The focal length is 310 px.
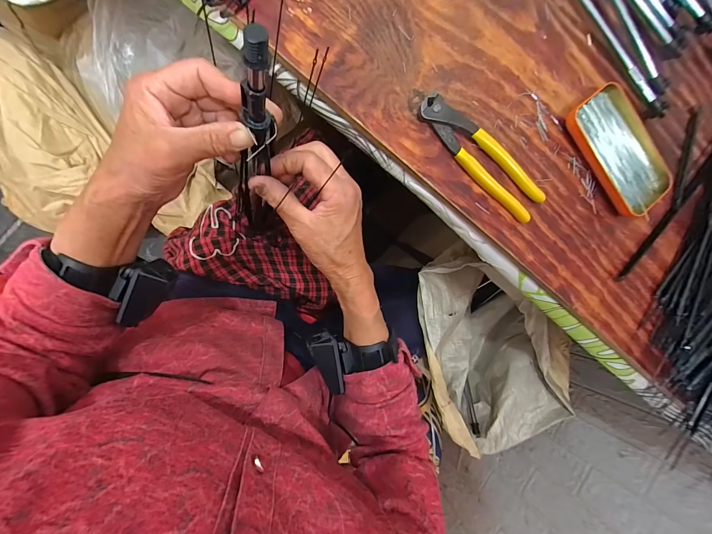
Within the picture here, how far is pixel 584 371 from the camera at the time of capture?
0.772 m

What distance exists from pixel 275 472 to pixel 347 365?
12.9 cm

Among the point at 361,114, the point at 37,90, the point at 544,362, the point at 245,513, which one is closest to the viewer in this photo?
the point at 245,513

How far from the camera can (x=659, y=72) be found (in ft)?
1.203

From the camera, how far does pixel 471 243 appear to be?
370 millimetres

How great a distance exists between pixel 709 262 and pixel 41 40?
1.320 meters

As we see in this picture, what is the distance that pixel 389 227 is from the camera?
3.474 ft

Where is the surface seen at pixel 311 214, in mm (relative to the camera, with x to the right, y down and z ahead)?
(-39, -47, 274)

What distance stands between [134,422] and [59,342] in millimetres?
144

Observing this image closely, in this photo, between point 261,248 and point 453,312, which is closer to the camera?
point 261,248

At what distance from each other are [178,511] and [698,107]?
63.3 centimetres

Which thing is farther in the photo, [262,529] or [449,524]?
[449,524]

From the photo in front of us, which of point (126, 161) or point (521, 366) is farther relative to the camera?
point (521, 366)

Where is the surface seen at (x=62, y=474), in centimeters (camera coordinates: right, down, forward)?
(-13.9, 9.9, 14.6)

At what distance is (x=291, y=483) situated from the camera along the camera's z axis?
22.2 centimetres

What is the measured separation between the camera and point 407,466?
0.294 meters

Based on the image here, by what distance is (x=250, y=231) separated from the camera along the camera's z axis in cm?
46.4

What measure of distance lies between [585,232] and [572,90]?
162 mm

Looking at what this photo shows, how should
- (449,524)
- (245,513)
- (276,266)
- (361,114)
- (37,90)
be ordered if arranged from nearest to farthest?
(245,513) → (361,114) → (276,266) → (37,90) → (449,524)

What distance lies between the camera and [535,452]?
29.83 inches

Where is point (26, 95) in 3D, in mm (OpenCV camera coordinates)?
(-670, -349, 626)

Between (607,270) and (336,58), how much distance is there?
384 millimetres

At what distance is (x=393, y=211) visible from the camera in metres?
1.038
